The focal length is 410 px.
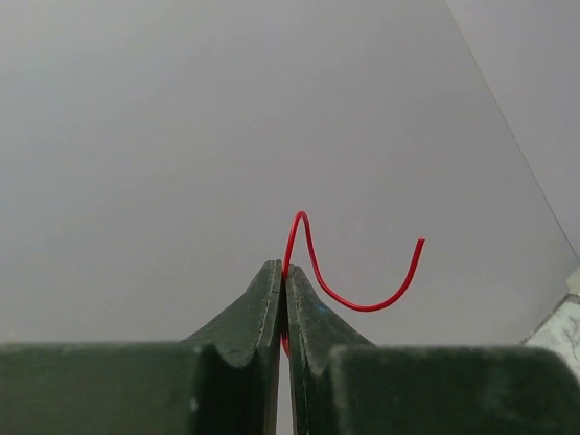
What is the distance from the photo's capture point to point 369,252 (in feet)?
1.707

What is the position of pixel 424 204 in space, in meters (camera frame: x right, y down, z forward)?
(0.179, -0.017, 0.545)

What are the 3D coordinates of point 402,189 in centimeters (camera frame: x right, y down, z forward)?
(14.7, -3.6, 53.5)

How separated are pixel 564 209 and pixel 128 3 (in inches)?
24.99

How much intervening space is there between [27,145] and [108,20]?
0.153 meters

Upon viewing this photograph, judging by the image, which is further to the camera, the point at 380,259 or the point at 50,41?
the point at 380,259

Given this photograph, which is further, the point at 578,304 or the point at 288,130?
the point at 578,304

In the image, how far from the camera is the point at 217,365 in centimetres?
3.5

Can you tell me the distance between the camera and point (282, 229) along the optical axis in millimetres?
484

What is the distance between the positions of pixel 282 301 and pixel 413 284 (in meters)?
0.467

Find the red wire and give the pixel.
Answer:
(353, 305)

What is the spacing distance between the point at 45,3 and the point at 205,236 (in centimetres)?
28.4

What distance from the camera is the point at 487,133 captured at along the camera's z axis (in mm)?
576

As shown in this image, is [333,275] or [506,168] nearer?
[333,275]

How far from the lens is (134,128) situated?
0.432 m

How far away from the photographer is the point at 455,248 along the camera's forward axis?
0.561 metres

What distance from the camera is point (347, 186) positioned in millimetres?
510

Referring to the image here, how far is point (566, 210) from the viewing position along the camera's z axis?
593 mm
